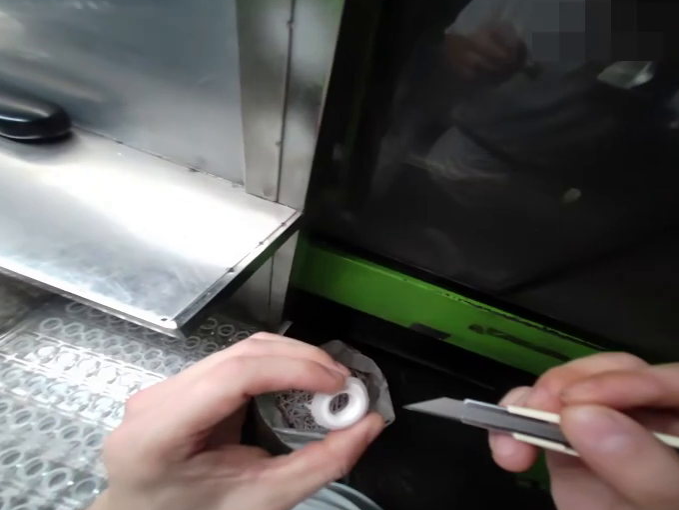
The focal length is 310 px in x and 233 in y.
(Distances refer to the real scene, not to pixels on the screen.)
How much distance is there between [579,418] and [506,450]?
1.22 inches

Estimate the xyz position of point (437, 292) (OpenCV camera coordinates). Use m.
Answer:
(0.167, 0.086, 0.519)

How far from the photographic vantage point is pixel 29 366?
462 millimetres

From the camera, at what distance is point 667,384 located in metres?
0.086

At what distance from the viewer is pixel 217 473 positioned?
10.4 centimetres

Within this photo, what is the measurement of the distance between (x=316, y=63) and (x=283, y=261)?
0.231m

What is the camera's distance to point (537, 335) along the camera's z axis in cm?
51.6

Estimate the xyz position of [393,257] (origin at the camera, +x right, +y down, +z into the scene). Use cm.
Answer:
(8.8, 0.6, 49.9)

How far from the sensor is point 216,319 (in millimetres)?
559

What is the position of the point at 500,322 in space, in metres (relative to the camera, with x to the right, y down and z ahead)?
(0.286, 0.158, 0.524)

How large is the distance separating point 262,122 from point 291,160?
3.3 centimetres

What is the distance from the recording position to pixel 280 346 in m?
0.135

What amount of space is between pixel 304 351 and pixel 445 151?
27.41 inches

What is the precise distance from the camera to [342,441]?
0.394ft

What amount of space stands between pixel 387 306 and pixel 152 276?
0.485 metres

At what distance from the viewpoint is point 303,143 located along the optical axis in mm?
216

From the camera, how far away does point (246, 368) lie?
4.24 inches

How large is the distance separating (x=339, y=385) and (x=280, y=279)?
0.283 meters
